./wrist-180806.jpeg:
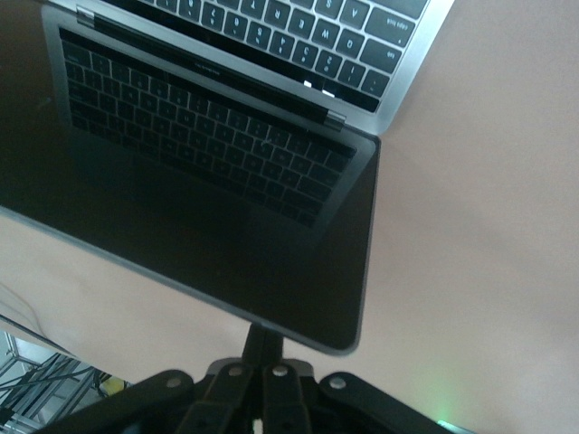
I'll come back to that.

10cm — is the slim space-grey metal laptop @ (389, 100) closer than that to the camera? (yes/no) No
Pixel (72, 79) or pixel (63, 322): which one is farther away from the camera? Pixel (63, 322)
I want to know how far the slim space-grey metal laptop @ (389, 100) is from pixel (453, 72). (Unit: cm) 4.8cm
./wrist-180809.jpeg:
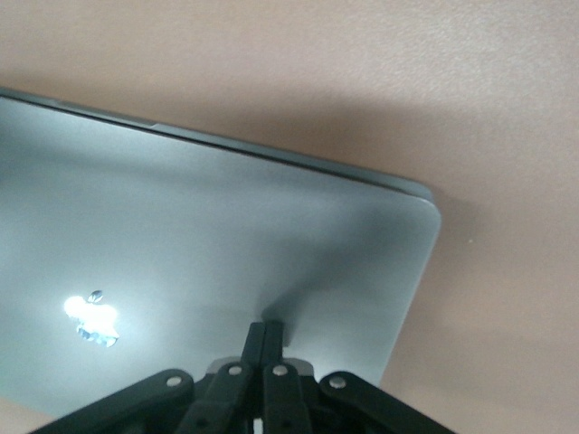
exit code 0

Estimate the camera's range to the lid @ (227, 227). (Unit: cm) 15.4cm
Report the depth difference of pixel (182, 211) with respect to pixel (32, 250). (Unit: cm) -2.4cm
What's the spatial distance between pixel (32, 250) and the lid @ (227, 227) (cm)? 11.1cm
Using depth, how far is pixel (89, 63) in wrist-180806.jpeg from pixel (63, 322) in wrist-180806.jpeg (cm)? 47.9cm
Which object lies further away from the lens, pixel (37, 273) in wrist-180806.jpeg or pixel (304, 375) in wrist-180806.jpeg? Pixel (37, 273) in wrist-180806.jpeg
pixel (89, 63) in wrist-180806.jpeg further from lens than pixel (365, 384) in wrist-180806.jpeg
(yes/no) Yes
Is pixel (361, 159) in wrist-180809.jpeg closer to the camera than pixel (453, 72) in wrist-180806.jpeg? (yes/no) Yes
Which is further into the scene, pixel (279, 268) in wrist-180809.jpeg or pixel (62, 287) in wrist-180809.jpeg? Pixel (62, 287) in wrist-180809.jpeg
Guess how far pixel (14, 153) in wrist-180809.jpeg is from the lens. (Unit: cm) 16.3cm
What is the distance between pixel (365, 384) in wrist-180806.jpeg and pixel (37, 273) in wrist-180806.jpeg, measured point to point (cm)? 55.2cm
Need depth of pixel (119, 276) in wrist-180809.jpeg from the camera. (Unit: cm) 17.4cm
